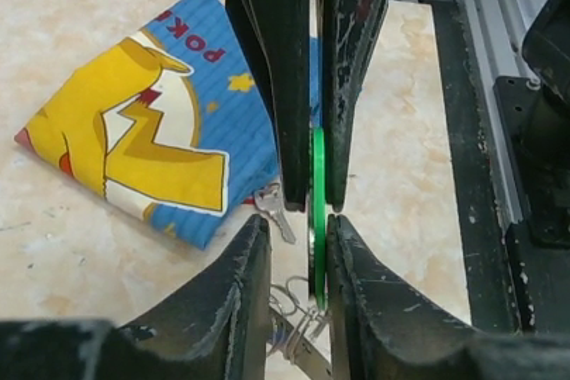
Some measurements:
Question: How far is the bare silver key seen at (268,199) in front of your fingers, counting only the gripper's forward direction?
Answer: 170 mm or so.

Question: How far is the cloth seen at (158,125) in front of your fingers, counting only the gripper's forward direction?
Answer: 224 mm or so.

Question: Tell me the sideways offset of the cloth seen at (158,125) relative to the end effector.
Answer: Estimate: 114 mm to the left.

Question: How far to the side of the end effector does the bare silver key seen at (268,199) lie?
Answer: 24 mm to the left, roughly.

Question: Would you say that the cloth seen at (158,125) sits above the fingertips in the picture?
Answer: Yes.

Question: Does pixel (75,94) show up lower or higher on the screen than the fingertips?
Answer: Pixel (75,94) is higher in the picture.

